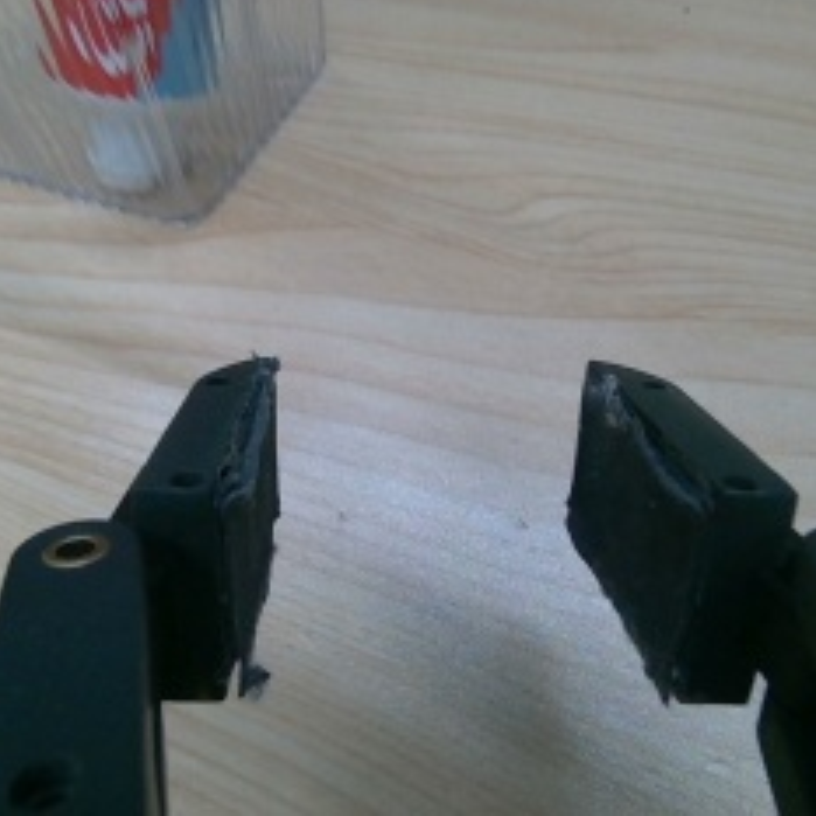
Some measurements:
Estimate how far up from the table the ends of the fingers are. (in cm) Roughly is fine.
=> 3 cm.
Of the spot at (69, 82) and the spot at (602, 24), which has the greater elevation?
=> The spot at (69, 82).
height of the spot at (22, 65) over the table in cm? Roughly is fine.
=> 4 cm.
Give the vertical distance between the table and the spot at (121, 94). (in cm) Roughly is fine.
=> 4 cm.
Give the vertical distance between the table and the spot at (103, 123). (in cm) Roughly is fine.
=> 3 cm.
